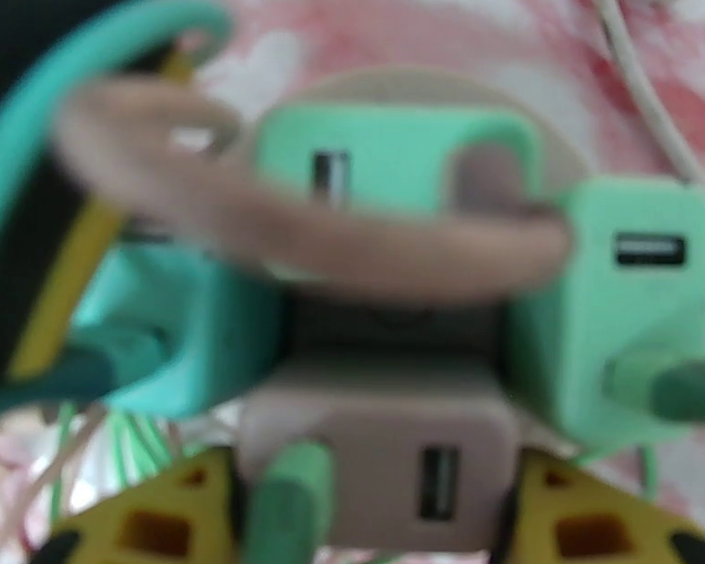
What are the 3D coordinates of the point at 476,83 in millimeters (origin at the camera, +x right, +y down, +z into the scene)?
(34, -54, 158)

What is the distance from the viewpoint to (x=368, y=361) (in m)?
0.100

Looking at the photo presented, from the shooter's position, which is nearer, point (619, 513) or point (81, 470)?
point (619, 513)

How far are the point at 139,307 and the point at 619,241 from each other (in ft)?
0.228

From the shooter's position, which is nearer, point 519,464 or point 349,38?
point 519,464

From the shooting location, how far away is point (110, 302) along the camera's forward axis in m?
0.087

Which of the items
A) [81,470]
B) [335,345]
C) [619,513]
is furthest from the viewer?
[81,470]

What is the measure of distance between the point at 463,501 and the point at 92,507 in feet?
0.167

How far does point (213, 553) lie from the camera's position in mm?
67

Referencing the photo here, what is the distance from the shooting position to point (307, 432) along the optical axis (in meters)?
0.081

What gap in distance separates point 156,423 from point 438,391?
3.96 inches

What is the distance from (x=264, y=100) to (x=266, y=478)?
0.381ft

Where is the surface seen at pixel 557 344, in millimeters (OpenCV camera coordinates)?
(29, 9, 83)

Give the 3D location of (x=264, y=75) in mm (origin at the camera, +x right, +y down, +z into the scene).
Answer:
(-25, -57, 163)

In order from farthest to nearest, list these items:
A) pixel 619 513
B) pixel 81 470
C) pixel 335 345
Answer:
pixel 81 470 → pixel 335 345 → pixel 619 513

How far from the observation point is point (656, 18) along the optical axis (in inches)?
6.48

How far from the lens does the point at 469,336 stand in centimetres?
10.8

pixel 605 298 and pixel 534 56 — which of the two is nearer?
pixel 605 298

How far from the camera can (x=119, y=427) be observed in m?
0.157

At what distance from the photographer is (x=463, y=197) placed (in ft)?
0.268

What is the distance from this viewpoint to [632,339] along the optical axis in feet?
0.260

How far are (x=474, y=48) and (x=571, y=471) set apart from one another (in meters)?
0.126

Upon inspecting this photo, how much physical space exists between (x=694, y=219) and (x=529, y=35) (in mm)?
107
